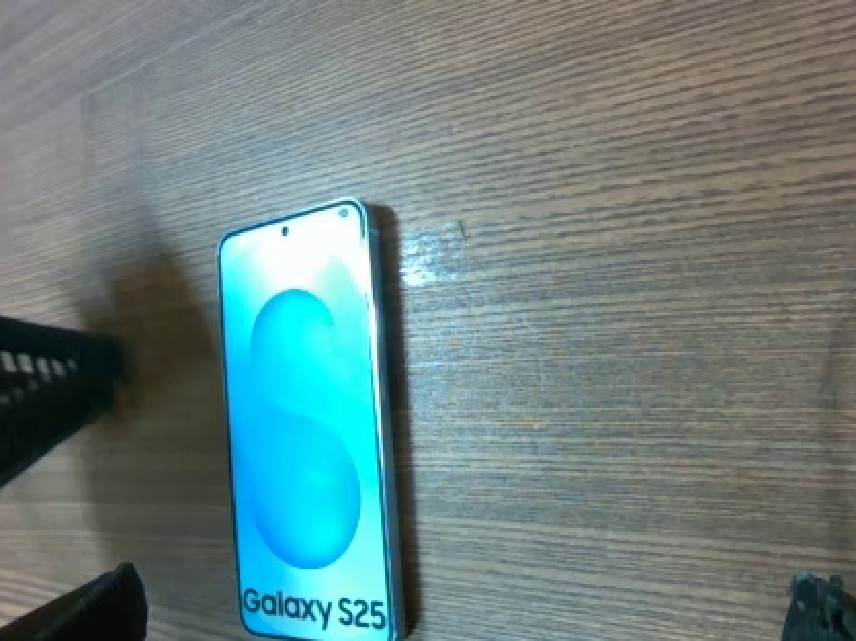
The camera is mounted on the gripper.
Give the lateral move that would center the gripper on the phone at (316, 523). Answer: 2.0 inches to the left.
Suppose you drive the end effector forward by 3 inches. Would you still come up short of the phone? Yes or no? Answer: Yes.
